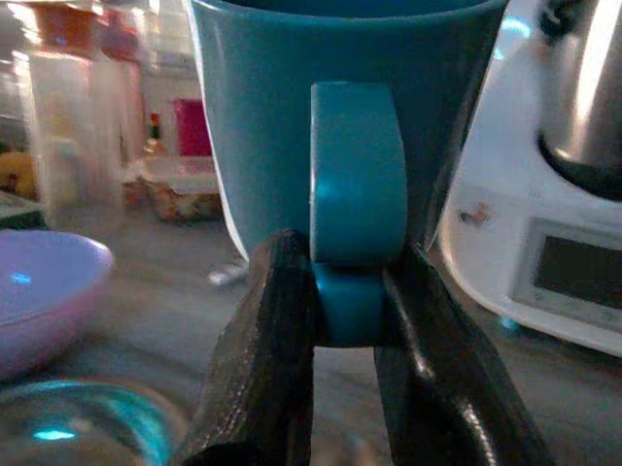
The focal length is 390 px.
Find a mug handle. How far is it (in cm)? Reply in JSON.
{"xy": [360, 199], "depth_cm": 6.5}
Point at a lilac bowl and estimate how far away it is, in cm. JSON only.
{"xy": [54, 272], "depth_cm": 30.8}
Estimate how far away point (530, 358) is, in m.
0.33
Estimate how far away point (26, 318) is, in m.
0.24
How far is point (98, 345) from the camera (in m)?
0.31
